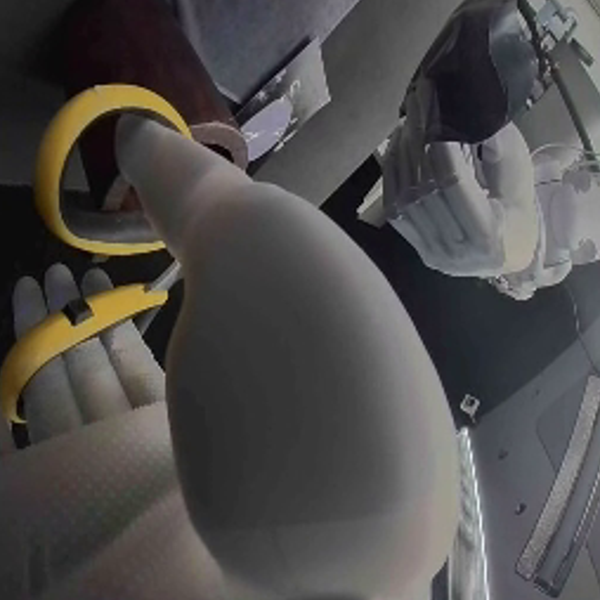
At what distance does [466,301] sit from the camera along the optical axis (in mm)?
2129

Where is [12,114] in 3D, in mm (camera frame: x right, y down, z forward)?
(-180, -95, 130)

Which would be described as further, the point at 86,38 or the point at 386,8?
the point at 386,8

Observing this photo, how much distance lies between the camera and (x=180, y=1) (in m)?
0.160

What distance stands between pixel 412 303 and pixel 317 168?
184.6cm

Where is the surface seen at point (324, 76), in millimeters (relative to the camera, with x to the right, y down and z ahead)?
(40, -210, 347)

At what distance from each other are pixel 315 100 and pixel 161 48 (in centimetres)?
28.9

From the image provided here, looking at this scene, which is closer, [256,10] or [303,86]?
[256,10]

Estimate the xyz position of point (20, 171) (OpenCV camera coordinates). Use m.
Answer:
(-0.205, -0.075, 0.164)

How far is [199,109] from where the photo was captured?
11.9 cm

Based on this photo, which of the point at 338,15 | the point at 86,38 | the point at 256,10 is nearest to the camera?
the point at 86,38

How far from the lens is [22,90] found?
12.5 centimetres

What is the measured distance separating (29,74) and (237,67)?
177 millimetres

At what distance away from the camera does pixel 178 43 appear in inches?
4.97

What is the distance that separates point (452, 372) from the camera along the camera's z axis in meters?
2.185

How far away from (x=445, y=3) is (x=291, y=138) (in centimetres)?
29.4

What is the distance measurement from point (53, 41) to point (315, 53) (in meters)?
0.253

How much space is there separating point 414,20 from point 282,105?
0.752ft

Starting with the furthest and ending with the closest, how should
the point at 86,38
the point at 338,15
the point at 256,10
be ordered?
the point at 338,15 > the point at 256,10 > the point at 86,38

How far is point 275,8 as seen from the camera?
0.718ft

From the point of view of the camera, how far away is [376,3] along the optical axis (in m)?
0.298

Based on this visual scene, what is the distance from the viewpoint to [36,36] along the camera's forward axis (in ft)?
0.358
